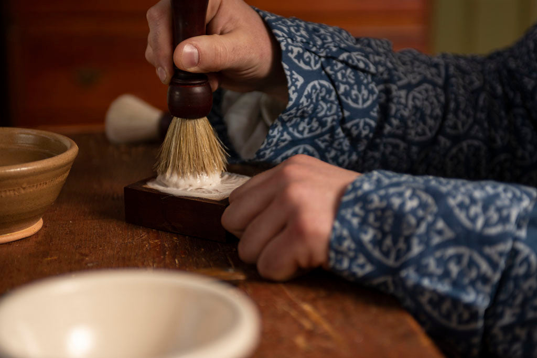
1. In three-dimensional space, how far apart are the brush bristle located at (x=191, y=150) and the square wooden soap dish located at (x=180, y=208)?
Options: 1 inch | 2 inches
2 inches
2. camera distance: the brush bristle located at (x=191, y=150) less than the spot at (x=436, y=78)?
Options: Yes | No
Yes
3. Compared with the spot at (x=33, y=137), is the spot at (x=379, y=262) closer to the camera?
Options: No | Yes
Yes
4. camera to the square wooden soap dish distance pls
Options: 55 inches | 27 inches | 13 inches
27 inches
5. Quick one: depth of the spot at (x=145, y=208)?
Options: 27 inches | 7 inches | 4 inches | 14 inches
27 inches
